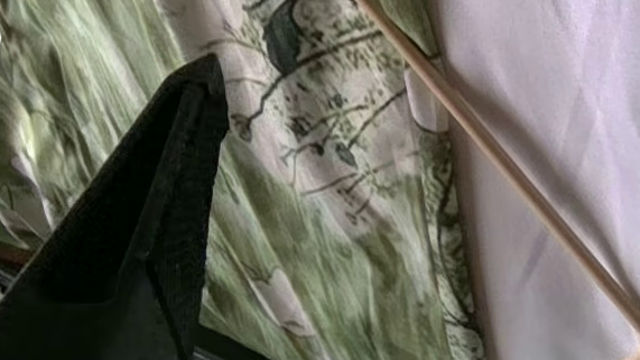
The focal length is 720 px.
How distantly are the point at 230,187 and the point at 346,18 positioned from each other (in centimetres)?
11.2

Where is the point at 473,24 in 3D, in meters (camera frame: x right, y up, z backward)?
(0.036, 0.036, -0.163)

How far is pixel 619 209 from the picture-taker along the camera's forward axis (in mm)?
162

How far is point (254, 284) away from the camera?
33.0 centimetres

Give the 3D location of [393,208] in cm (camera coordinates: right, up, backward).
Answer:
(2.3, -0.8, -21.9)

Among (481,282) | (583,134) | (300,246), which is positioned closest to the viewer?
(583,134)

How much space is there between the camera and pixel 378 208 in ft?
0.738

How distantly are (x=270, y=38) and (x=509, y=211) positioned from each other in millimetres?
85

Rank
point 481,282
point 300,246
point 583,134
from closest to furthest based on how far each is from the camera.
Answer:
point 583,134 < point 481,282 < point 300,246

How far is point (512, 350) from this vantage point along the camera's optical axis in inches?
8.60

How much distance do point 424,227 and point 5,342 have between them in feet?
0.497

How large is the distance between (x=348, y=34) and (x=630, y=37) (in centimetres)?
8.2

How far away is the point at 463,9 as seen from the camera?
0.534 feet

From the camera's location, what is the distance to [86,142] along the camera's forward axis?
1.228 ft

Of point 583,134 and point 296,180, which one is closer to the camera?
point 583,134

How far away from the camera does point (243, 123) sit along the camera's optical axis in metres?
0.248

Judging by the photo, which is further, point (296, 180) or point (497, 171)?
point (296, 180)

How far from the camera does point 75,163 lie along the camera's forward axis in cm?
38.3

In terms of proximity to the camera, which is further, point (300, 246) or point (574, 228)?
point (300, 246)

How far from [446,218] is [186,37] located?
103 millimetres

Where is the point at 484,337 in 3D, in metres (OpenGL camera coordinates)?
(0.051, -0.048, -0.223)

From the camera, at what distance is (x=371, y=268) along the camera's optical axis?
243 millimetres

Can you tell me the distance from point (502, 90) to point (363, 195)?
0.070m
